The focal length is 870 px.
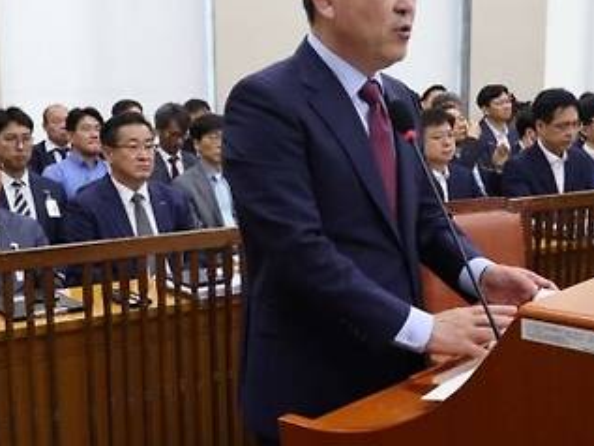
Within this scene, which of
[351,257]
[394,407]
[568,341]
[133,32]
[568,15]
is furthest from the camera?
[568,15]

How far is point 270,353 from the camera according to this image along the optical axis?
4.11 feet

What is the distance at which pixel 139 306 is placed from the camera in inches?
89.5

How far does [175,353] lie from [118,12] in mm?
4175

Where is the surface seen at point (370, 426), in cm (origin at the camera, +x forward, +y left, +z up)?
(98, -8, -23)

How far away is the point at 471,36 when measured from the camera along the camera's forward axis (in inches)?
296

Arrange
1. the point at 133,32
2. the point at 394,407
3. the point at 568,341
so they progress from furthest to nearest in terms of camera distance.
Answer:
1. the point at 133,32
2. the point at 394,407
3. the point at 568,341

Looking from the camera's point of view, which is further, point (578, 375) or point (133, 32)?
point (133, 32)

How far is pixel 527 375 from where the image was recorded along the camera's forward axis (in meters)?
0.77

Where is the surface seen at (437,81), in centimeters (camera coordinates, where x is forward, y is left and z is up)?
(756, -122, 123)

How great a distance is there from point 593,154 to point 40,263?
125 inches

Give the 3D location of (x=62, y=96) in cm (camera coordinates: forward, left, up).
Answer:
(587, 160, 86)

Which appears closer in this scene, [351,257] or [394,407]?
[394,407]

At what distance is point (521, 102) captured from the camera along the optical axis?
771 centimetres

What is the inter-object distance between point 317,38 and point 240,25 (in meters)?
5.24

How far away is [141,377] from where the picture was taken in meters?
2.31

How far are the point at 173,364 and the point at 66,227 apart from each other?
113 cm

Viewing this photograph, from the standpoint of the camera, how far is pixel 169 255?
2282mm

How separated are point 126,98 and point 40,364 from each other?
4143mm

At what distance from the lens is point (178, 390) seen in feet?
7.81

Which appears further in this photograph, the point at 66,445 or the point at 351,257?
the point at 66,445

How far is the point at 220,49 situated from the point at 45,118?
1425 mm

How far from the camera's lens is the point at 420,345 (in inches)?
44.6
